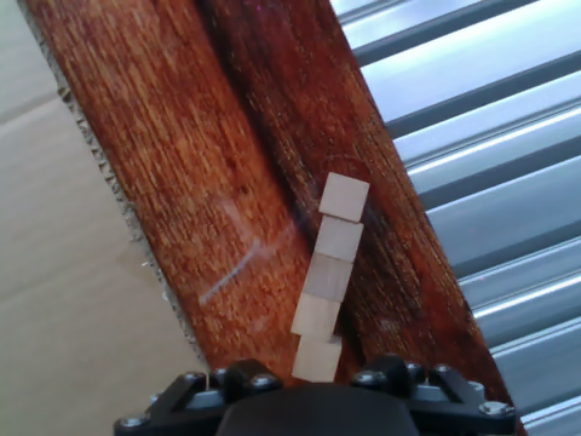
Question: A crop window starts centred on the image; to bring it closer to the cardboard @ <62, 345>, should it slide left or right?
Answer: left

Question: Would the cardboard @ <62, 345> mostly fit inside a crop of the image's right half?
Answer: no

